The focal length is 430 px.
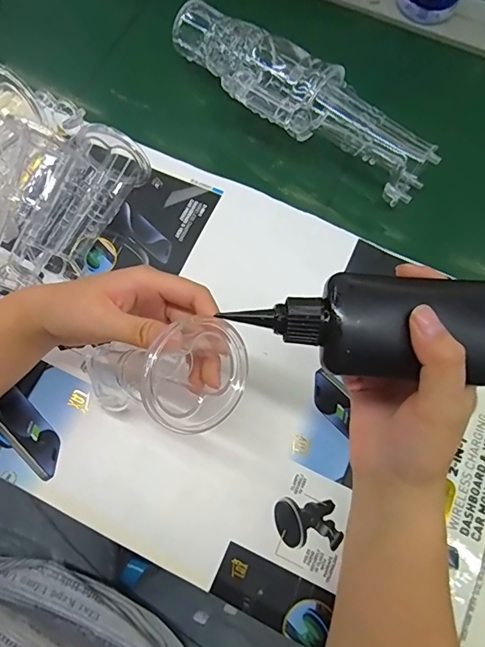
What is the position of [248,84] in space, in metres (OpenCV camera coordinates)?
(0.004, -0.227, 0.422)

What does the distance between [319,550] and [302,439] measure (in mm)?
85

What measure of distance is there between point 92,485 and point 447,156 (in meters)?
0.624

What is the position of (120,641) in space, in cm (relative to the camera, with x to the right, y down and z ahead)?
(-10.9, 28.3, 36.5)

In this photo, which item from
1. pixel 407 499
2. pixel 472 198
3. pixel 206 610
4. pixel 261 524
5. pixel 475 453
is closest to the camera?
pixel 407 499

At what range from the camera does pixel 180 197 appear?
0.425 m

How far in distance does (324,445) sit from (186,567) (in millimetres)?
147

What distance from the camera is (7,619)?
0.889 ft

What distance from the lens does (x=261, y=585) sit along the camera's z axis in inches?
12.85

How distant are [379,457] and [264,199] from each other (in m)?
0.270

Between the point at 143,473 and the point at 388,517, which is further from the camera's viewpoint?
the point at 143,473

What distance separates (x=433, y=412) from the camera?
22.6 cm

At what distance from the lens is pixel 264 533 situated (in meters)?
0.337

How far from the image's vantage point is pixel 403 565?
26.4 cm

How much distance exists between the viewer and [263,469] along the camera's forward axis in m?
0.353

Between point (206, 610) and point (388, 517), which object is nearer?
point (388, 517)

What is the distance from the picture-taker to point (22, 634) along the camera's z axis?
26.2 centimetres

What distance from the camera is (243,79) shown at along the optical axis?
422 millimetres

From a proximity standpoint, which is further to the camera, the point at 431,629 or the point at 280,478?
the point at 280,478

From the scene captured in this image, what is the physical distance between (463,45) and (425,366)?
0.511 meters

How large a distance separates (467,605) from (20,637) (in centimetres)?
32.4

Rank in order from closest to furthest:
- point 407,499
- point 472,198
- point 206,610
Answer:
point 407,499 → point 206,610 → point 472,198

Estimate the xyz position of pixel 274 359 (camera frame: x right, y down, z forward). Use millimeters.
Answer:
(27, 33, 385)
